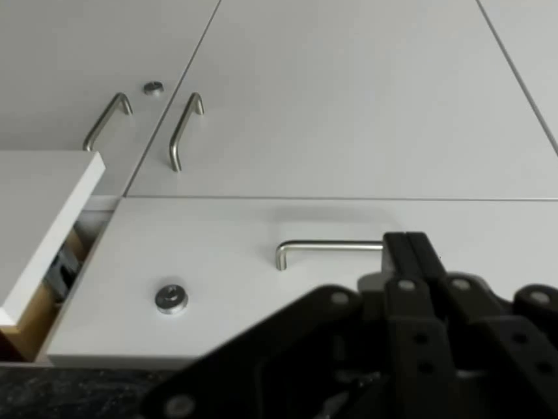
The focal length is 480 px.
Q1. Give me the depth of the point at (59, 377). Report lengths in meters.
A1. roughly 0.322 meters

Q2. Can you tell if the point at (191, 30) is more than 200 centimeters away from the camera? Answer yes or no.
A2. no

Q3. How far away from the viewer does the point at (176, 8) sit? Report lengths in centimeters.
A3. roughly 81.1 centimeters

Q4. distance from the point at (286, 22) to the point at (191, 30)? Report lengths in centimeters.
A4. roughly 14.7 centimeters

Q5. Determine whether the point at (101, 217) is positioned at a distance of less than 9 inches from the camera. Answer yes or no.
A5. no

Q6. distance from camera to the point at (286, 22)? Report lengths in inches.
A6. roughly 29.7 inches

